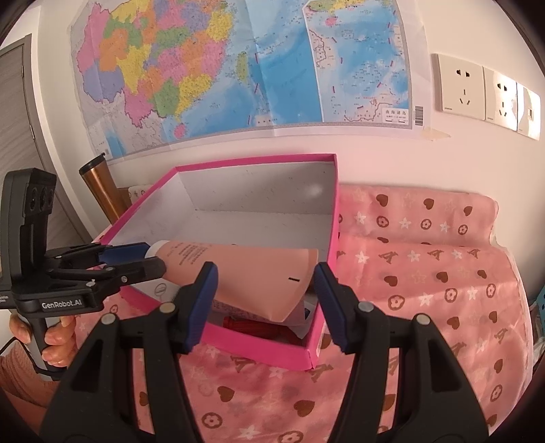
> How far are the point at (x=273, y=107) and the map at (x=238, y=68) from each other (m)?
Somewhere around 0.083 m.
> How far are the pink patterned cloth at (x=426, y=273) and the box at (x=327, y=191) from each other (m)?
Somewhere around 0.188 m.
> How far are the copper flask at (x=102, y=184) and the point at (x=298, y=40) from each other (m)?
Somewhere around 0.523 m.
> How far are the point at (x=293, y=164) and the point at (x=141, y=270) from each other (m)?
Somewhere around 0.235 m.
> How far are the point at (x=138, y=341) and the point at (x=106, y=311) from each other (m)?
Somewhere around 0.307 m.
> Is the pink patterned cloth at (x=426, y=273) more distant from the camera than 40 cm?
No
